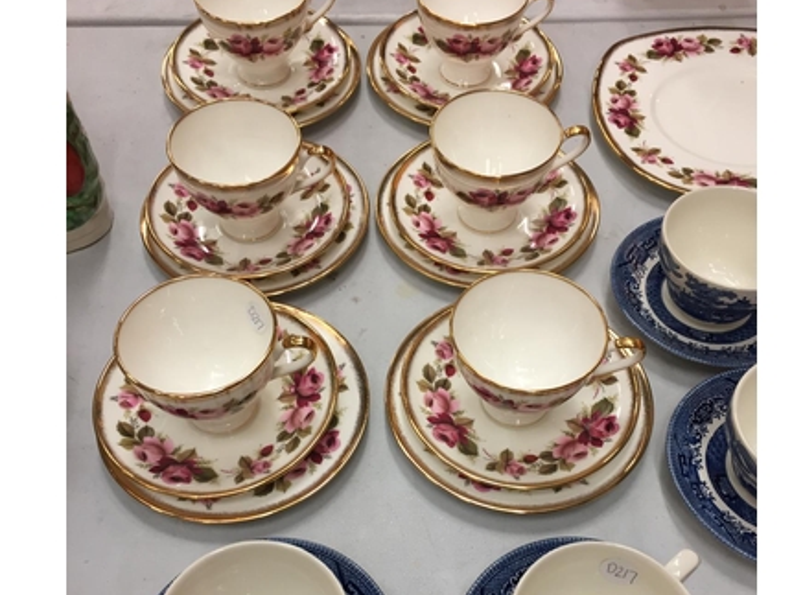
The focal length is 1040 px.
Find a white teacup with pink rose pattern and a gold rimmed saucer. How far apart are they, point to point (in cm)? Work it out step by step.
White teacup with pink rose pattern: at (205, 349), depth: about 60.7 cm
Gold rimmed saucer: at (302, 470), depth: about 57.3 cm
Offset across the image: about 9.2 cm
Depth offset = 60.7 - 57.3 = 3.4 cm
Total distance = sqrt(offset across the image^2 + depth offset^2) = sqrt(9.2^2 + 3.4^2) = 9.8 cm
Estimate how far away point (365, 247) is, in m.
0.680
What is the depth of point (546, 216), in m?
0.676
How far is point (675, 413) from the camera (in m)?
0.590
